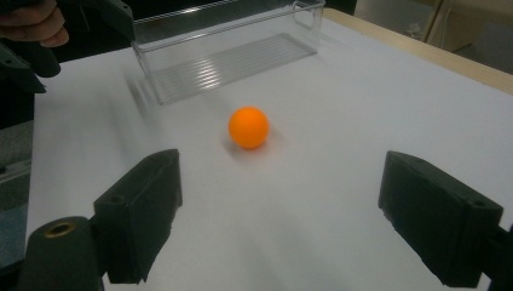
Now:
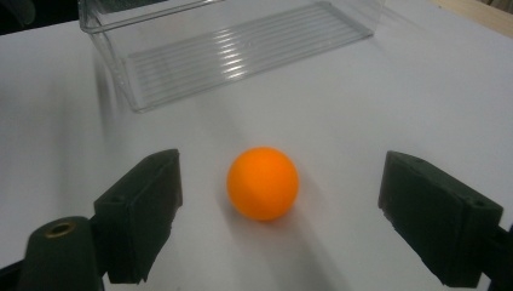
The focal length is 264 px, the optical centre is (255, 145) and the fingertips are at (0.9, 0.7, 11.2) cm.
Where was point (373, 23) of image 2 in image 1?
[315, 45]
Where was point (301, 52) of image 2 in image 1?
[270, 64]
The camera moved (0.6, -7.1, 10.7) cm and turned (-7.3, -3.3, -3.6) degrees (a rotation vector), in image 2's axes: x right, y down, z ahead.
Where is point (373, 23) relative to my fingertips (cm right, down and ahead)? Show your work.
In image 1: (315, 45)
Lens distortion: small
Without the rotation = (315, 45) rotated by (7.3, 3.3, 3.6) degrees = (343, 7)
Shift in x = 343 - 373 = -30 px
Pixels from centre = 343 - 255 = 88 px
Depth = (focal length * move right - pixels from centre * move ahead) / shift = (264 * 0.6 - 88 * 10.7) / (-30) = (158.4 - 941.6) / (-30) = -783.2 / (-30) = 26.1 cm
Right of the camera = (x - centre x) * depth / focal length = (373 - 255) * 26.1 / 264 = 11.7 cm
Down from the camera = (y - centre y) * depth / focal length = (23 - 145) * 26.1 / 264 = -12.1 cm
Offset = (right, down, depth) - fingertips = (11.7, -12.1, 26.1) - (0.9, 0.7, 11.2) = (10.8, -12.8, 14.9) cm
Would closing now pinch that exact spot? no
